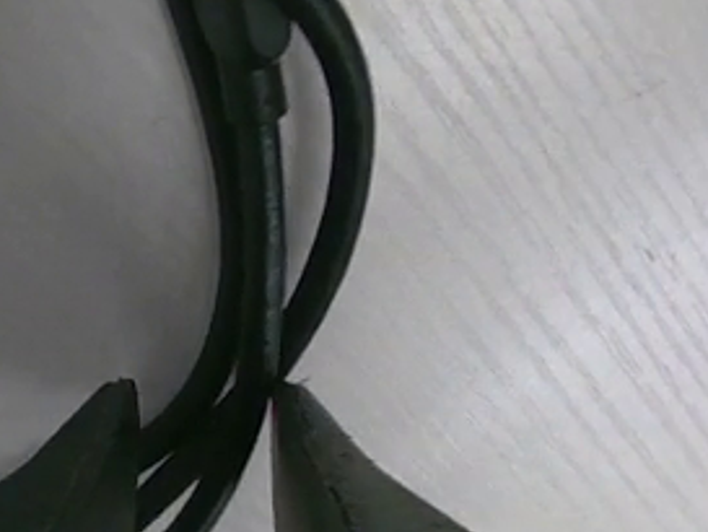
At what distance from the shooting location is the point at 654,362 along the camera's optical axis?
0.169m

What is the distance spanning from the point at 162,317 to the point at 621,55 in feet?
0.242

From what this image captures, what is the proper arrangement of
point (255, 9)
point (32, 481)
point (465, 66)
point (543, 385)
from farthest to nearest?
point (543, 385) > point (465, 66) > point (255, 9) > point (32, 481)

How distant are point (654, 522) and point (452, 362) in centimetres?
5.3

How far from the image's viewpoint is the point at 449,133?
0.474 ft

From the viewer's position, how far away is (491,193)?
0.150 metres

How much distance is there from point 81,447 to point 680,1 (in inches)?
3.82

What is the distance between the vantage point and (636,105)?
0.485ft

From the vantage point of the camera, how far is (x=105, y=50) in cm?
13.0

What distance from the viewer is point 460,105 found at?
14.3 cm

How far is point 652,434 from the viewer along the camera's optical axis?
6.95 inches

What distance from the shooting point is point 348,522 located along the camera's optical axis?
0.092 meters

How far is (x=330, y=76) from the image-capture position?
124 mm

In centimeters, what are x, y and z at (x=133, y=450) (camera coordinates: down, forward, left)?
(2.6, 13.8, 3.1)

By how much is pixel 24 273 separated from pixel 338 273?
0.147ft

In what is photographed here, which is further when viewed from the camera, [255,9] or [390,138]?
[390,138]

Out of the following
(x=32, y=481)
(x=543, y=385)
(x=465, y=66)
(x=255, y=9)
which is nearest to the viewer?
(x=32, y=481)

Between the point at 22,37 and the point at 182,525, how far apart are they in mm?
79

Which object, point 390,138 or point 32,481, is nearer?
point 32,481

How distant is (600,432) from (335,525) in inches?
3.67

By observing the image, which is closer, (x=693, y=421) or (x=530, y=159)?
(x=530, y=159)

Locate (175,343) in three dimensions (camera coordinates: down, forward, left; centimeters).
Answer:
(1.2, 15.1, 2.7)

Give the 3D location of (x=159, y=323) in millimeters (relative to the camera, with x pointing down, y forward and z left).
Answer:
(8, 149, 29)
